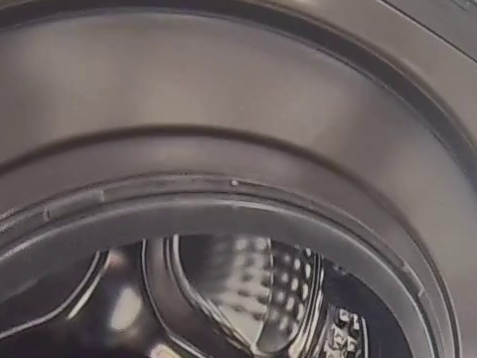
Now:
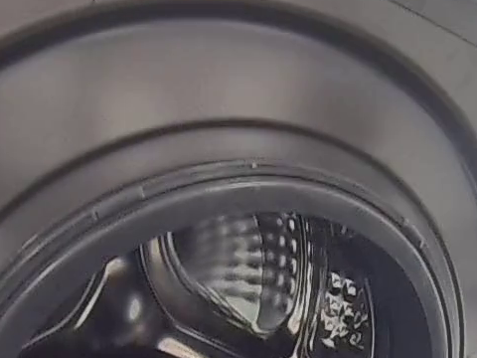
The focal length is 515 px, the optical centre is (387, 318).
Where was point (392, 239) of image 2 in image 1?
[387, 282]
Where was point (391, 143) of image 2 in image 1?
[400, 178]
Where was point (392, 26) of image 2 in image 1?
[415, 49]
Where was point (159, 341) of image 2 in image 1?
[151, 349]
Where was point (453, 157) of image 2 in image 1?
[469, 202]
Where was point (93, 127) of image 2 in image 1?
[63, 117]
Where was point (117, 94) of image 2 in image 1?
[94, 85]
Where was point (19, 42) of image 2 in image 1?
out of view
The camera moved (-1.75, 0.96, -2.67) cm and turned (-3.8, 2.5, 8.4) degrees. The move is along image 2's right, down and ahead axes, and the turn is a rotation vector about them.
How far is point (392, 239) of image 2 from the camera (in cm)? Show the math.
Same point in image 1: (387, 282)
Lens distortion: small
With the camera's turn undone = (387, 282) rotated by (3.8, -2.5, -8.4) degrees = (357, 250)
Shift in x = 357 - 392 = -35 px
Pixels from centre = 357 - 387 = -30 px
Depth = (focal length · move right - pixels from centre · move ahead) / shift = (515 · (-1.75) - (-30) · (-2.67)) / (-35) = (-901.25 - 80.1) / (-35) = -981.35 / (-35) = 28.0 cm
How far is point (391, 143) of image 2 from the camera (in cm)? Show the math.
Same point in image 1: (400, 178)
Lens distortion: too large to triangulate
Estimated depth ≈ 26.6 cm
